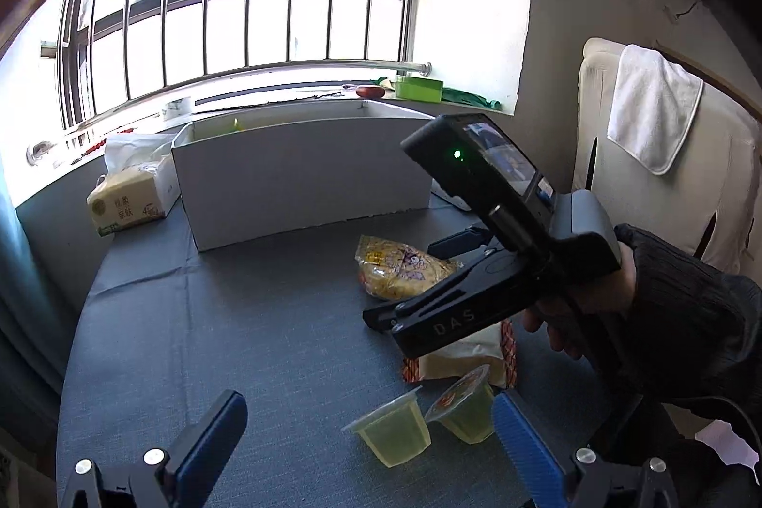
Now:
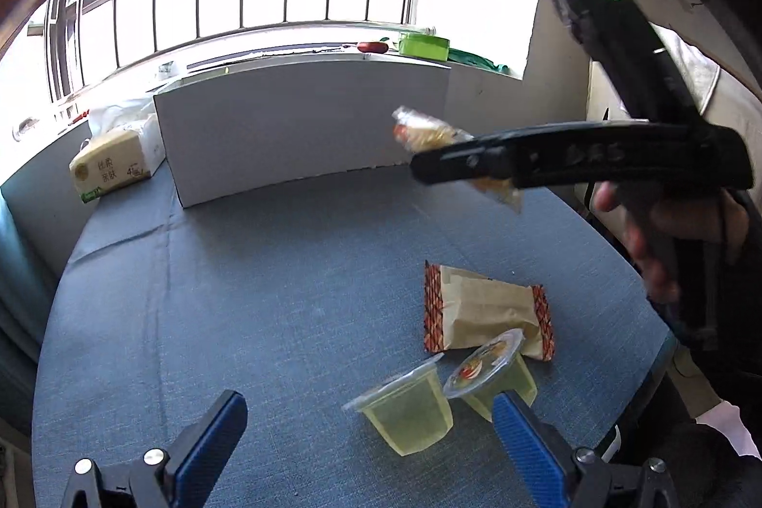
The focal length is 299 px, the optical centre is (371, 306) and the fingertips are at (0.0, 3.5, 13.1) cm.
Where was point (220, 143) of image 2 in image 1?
[232, 193]
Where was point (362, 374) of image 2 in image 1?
[358, 403]
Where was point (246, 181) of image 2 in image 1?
[257, 228]
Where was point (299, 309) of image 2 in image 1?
[306, 349]
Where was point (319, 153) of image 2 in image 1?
[322, 204]
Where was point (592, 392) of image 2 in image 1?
[564, 414]
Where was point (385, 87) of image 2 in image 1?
[379, 142]
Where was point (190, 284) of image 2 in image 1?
[209, 325]
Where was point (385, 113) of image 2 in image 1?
[380, 165]
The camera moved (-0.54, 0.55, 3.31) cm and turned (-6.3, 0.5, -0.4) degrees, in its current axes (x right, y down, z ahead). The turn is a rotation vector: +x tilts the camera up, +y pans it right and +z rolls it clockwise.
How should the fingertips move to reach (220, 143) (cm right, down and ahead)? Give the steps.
Same point in image 1: (232, 193)
Lens distortion: too large to triangulate
Depth by eye ≈ 20.8 cm
Right of the camera ≈ -13.2 cm
Down from the camera ≈ -14.3 cm
From the fingertips = (right, down, depth) - fingertips = (-13.2, -14.3, 20.8) - (0.0, 3.5, 13.1) = (-13.2, -17.8, 7.7) cm
Would the fingertips close on that exact spot? no
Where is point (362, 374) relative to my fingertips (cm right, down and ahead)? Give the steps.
Same point in image 1: (358, 403)
Lens distortion: small
With the camera's turn undone = (358, 403) rotated by (6.3, -0.5, 0.4) degrees = (355, 368)
Parallax in x = 355 - 362 = -7 px, too small to triangulate
Depth by eye ≈ 14.8 cm
Right of the camera = (x - centre x) · depth / focal length = (362 - 371) · 14.8 / 299 = -0.4 cm
Down from the camera = (y - centre y) · depth / focal length = (374 - 306) · 14.8 / 299 = 3.4 cm
From the fingertips = (right, down, depth) - fingertips = (-0.4, 3.4, 14.8) - (0.0, 3.5, 13.1) = (-0.4, -0.1, 1.7) cm
Would the fingertips close on that exact spot? no
